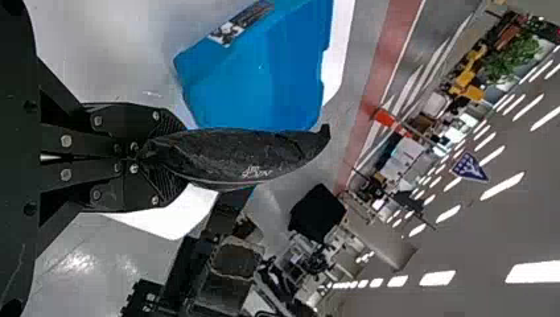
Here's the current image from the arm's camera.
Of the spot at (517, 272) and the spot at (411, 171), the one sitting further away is the spot at (411, 171).
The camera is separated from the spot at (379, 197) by 8.8 meters.
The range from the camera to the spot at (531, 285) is 2.9 meters.
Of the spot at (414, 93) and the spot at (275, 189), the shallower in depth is the spot at (275, 189).
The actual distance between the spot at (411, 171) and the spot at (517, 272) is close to 6.2 meters.
